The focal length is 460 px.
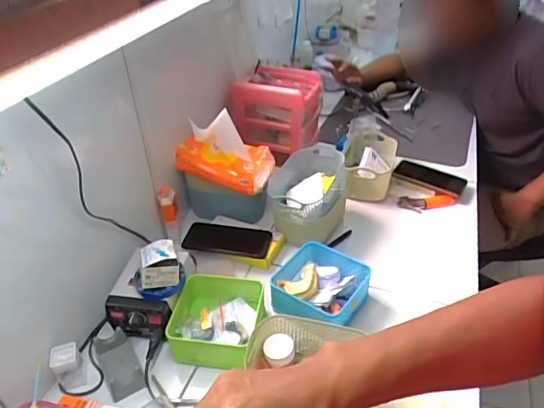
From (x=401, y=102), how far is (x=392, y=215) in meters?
0.520

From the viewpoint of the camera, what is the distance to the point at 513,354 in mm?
377

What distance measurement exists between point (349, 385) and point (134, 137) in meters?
0.619

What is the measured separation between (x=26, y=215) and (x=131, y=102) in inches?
9.48

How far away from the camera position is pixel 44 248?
0.727 m

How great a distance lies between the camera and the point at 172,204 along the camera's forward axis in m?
0.852

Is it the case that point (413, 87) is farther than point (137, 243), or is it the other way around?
point (413, 87)

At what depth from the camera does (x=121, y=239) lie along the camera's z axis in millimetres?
754

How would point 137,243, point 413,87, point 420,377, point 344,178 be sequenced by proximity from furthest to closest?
point 413,87
point 344,178
point 137,243
point 420,377

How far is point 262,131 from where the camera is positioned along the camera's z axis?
1064 millimetres

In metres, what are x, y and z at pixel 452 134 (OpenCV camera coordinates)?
(0.486, -0.188, 1.227)

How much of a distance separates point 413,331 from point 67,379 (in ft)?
1.650

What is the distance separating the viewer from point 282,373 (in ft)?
1.166

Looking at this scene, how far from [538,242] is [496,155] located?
314mm

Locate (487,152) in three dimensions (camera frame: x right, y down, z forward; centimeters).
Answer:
(57.9, -13.8, 122.2)

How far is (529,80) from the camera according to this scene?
1107mm

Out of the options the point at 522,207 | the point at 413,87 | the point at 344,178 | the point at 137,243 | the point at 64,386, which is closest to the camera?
the point at 64,386

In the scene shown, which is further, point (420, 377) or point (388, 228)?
point (388, 228)

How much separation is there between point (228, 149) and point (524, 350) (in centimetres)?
57.2

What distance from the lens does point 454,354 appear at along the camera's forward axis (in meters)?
0.370

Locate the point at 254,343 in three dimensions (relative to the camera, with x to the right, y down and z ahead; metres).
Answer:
(-0.025, 0.196, 0.642)

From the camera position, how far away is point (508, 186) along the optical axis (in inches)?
47.34

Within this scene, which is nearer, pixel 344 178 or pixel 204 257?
pixel 204 257
